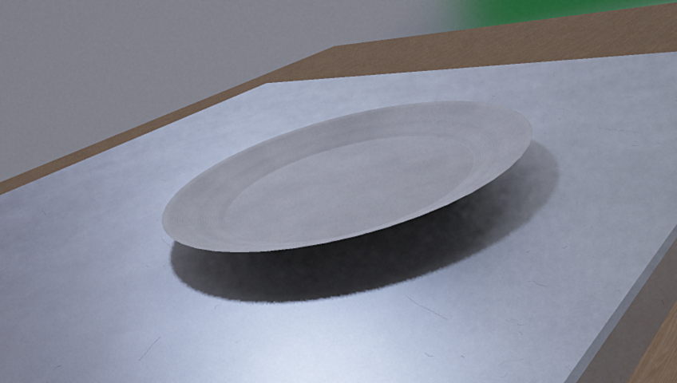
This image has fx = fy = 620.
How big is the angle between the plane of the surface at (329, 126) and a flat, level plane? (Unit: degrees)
Approximately 24°
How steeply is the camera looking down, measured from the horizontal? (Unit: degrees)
Approximately 20°
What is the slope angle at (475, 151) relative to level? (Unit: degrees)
Approximately 20°
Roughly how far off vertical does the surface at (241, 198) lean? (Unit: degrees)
Approximately 89°
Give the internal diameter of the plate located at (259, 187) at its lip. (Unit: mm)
Approximately 218 mm
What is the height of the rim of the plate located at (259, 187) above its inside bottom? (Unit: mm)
Approximately 14 mm
